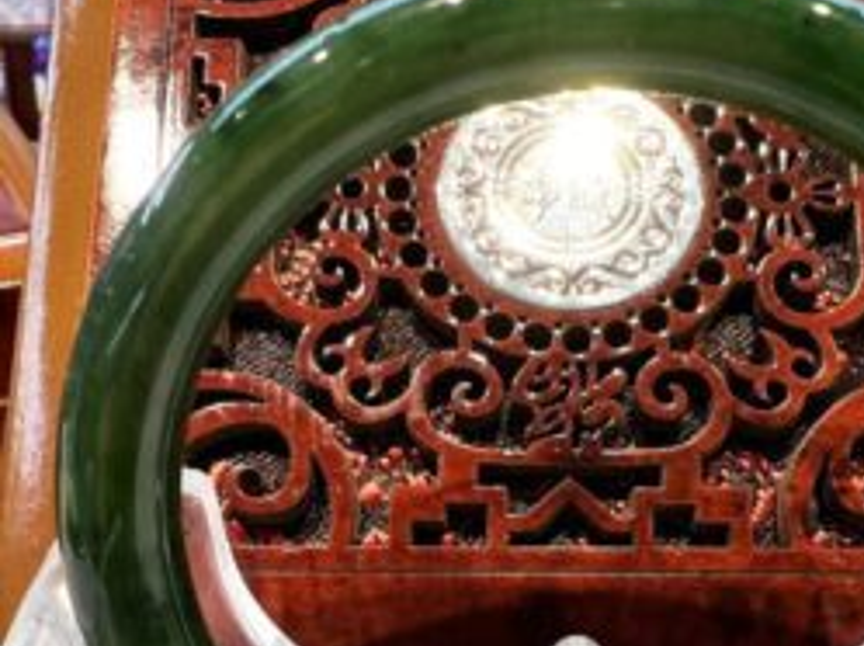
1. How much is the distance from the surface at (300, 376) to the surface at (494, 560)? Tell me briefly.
It's about 2.6 cm.
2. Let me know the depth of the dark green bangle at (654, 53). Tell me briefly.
The depth is 17.8 cm.
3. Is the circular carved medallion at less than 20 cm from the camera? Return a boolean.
false
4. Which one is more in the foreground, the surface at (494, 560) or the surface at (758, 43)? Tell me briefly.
The surface at (758, 43) is in front.
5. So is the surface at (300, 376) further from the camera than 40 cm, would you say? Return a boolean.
false
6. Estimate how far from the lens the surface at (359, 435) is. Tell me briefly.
It's about 24.0 cm away.
